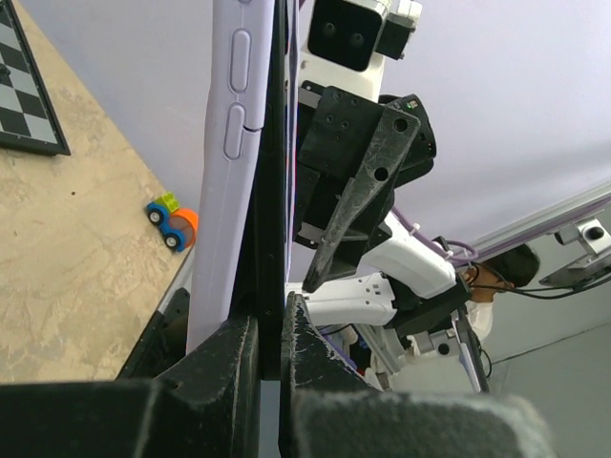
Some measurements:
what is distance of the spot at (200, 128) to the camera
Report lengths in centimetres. ~72.5 cm.
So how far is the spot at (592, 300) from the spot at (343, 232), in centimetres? ~322.4 cm.
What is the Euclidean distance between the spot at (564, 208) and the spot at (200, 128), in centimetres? ~66.0 cm.
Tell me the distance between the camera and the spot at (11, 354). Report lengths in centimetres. ~37.6 cm.
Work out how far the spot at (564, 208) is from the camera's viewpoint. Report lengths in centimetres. ~73.1 cm.
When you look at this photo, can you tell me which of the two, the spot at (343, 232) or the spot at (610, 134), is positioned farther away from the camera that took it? The spot at (610, 134).
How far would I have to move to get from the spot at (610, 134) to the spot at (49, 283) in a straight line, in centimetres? ~86.7 cm.
